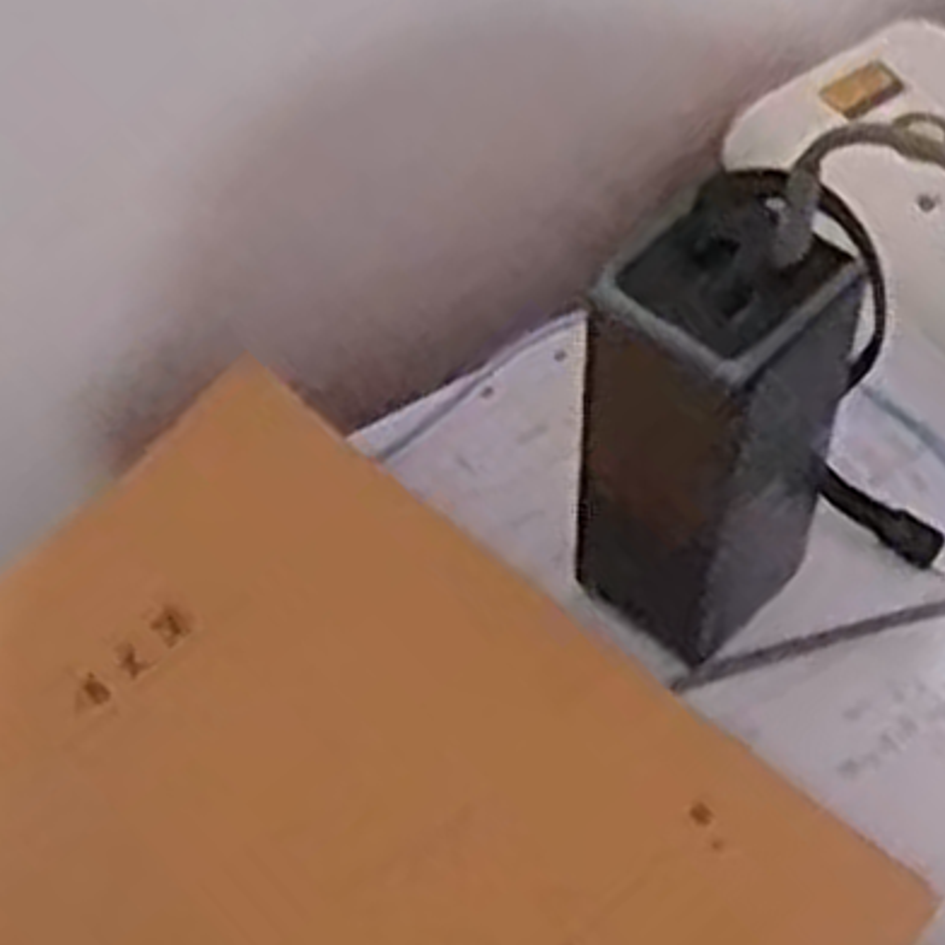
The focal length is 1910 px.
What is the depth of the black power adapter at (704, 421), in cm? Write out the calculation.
Edges: (754, 179), (649, 638)
Physical size ≈ 12.6 cm
Apparent size = √((754 - 649)² + (638 - 179)²) = 471 px
Distance from the camera = focal length × physical size / apparent size = 1910 × 12.6 / 471 = 51.1 cm
